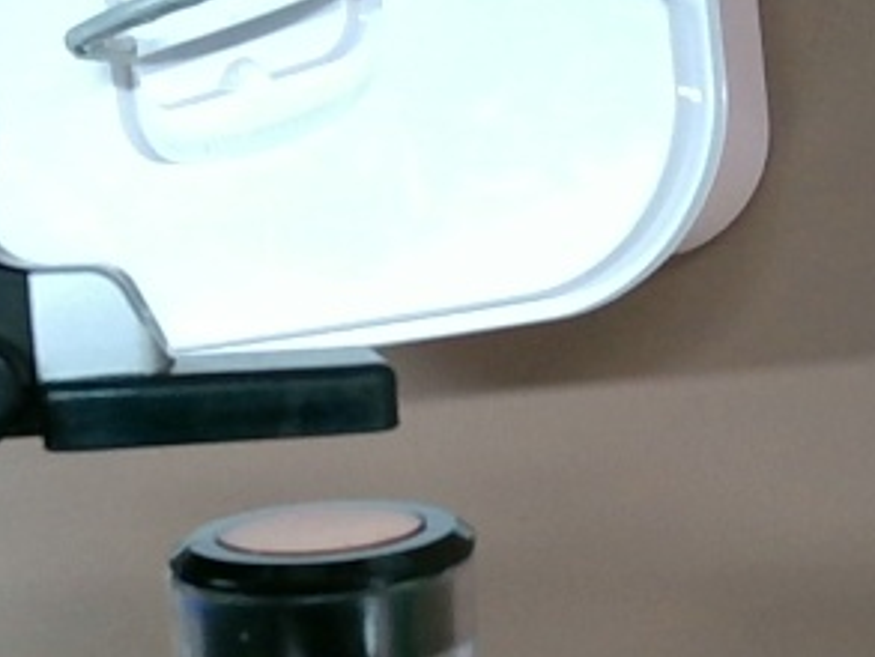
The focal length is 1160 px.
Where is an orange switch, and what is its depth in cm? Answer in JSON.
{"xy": [332, 604], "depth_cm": 11.9}
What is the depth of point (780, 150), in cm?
45.6
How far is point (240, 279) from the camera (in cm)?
41.3
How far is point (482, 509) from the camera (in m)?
0.548
